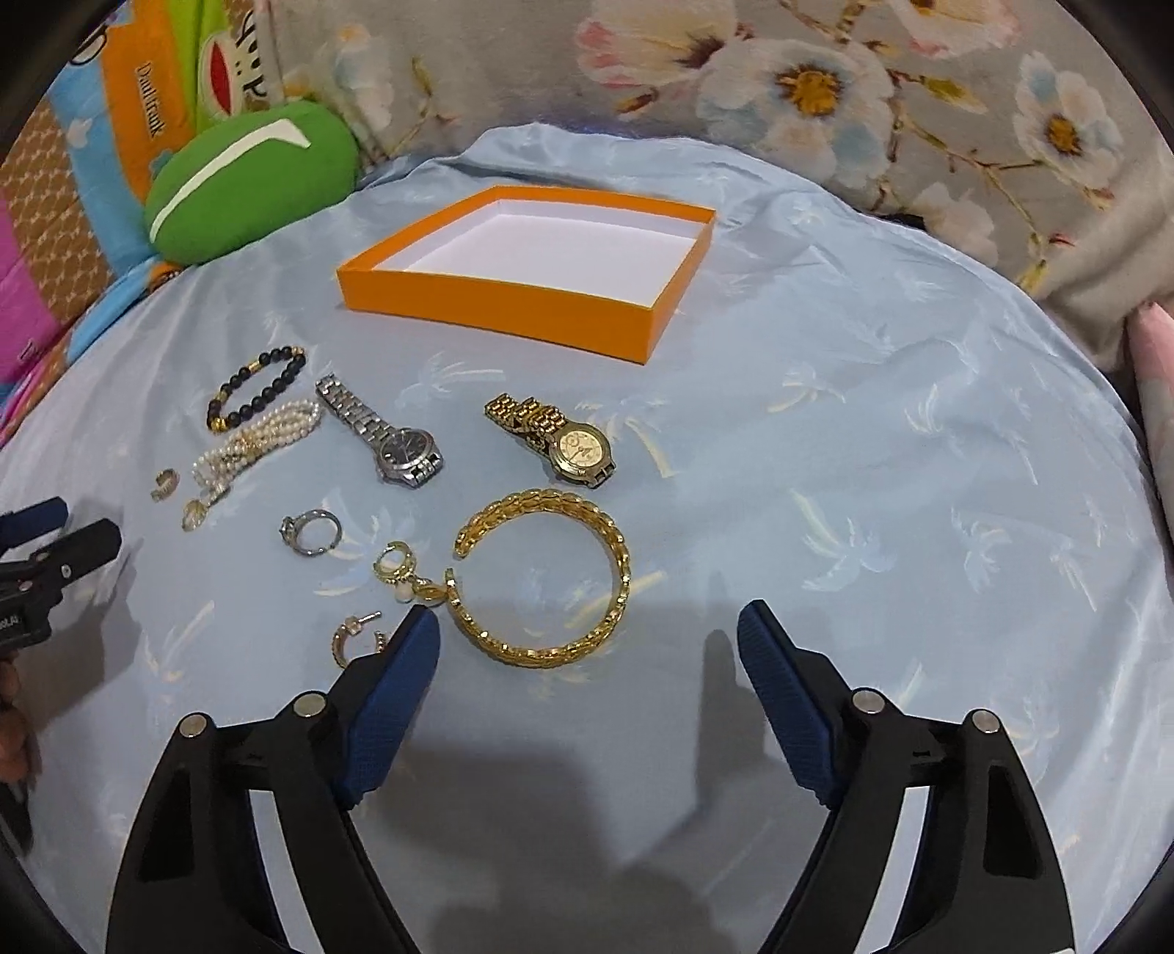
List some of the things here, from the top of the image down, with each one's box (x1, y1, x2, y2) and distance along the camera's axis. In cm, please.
1. orange box: [338, 185, 715, 363]; 28.4 cm
2. black bead bracelet: [206, 346, 306, 433]; 17.6 cm
3. silver wristwatch: [316, 375, 443, 488]; 16.1 cm
4. gold wristwatch: [485, 393, 615, 489]; 16.3 cm
5. pearl bracelet: [181, 399, 322, 531]; 15.6 cm
6. gold bangle bracelet: [373, 489, 631, 669]; 13.9 cm
7. silver ring: [280, 509, 343, 557]; 14.2 cm
8. gold hoop earring: [331, 611, 388, 669]; 12.3 cm

